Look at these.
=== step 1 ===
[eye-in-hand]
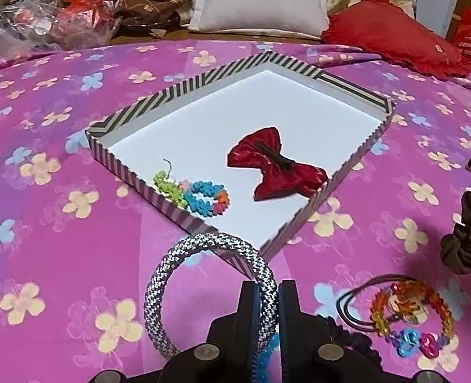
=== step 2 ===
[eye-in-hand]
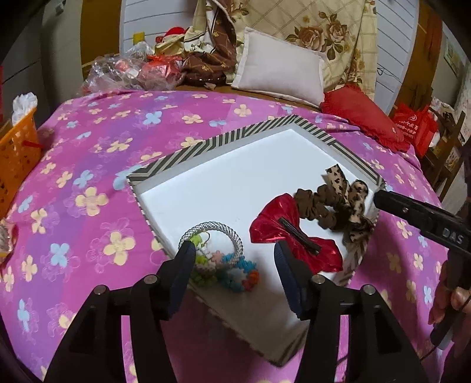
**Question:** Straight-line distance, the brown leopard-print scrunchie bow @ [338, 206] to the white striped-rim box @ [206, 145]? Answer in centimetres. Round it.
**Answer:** About 19 centimetres.

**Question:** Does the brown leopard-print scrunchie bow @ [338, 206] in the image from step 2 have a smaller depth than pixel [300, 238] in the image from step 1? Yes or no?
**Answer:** Yes.

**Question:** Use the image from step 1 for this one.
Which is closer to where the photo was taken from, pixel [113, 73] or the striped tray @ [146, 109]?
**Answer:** The striped tray @ [146, 109].

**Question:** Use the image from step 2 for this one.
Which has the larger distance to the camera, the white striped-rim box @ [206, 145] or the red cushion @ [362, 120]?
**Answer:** The red cushion.

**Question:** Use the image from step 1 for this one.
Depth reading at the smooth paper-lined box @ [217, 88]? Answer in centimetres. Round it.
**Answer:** About 44 centimetres.

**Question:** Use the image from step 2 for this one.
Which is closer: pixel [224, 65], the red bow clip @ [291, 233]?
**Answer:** The red bow clip @ [291, 233].

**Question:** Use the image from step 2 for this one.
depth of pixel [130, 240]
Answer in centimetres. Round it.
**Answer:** About 16 centimetres.

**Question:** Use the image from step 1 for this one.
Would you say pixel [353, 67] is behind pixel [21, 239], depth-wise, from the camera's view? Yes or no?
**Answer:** Yes.

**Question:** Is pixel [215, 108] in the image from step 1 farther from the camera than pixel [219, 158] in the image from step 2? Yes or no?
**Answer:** Yes.

